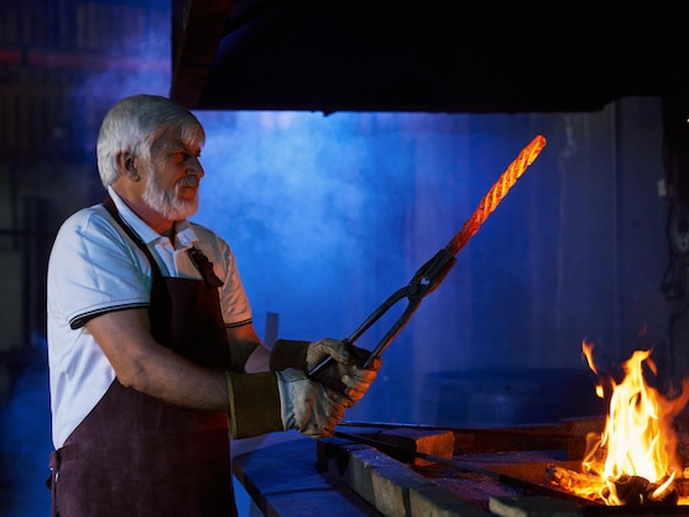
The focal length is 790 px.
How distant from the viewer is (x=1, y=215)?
38.2ft

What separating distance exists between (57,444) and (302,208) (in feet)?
31.0

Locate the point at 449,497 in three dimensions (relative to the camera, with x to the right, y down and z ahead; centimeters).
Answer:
(33, 74, 245)

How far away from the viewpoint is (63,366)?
2.53m

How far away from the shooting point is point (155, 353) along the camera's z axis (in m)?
2.37

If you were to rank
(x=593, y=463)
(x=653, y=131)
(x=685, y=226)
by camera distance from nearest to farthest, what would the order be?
(x=593, y=463) < (x=685, y=226) < (x=653, y=131)

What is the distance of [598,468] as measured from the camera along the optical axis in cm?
385

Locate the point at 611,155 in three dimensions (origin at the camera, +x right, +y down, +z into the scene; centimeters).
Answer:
(269, -104, 794)

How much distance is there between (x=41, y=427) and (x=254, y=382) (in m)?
8.72

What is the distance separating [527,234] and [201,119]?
16.2 feet

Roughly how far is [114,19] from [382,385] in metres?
6.84

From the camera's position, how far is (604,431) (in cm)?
413

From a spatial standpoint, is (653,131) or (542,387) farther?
(653,131)

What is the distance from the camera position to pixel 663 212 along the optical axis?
6.00 m

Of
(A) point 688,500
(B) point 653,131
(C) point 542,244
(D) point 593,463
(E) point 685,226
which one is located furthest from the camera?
(C) point 542,244

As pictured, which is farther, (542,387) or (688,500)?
(542,387)

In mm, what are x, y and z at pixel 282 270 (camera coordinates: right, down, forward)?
(-935, 178, 11929)

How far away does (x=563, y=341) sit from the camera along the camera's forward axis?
9549 mm

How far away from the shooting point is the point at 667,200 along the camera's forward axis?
5725mm

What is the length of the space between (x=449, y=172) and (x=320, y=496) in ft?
29.3

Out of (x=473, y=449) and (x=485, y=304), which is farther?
(x=485, y=304)

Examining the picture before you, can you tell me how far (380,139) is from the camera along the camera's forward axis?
39.7 feet

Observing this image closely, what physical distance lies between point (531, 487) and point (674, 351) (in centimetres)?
339
